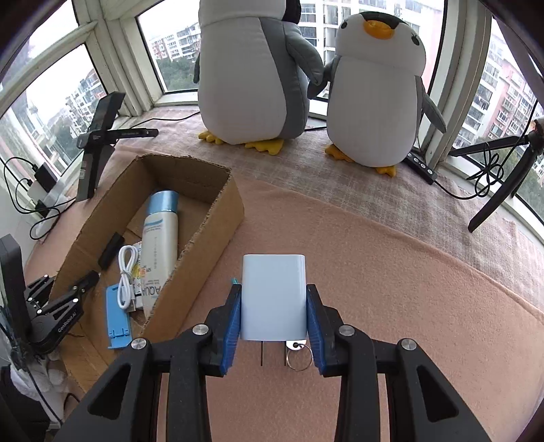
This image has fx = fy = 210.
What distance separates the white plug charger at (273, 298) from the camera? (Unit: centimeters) about 10.7 cm
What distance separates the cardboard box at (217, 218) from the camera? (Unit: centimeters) about 17.3 cm
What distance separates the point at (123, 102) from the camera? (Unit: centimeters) about 39.8 cm
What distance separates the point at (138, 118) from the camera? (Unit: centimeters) about 44.5 cm
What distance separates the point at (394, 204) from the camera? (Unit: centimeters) about 23.0 cm
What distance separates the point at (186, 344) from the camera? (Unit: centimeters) about 6.6 cm
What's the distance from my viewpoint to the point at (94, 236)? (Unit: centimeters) about 19.9 cm
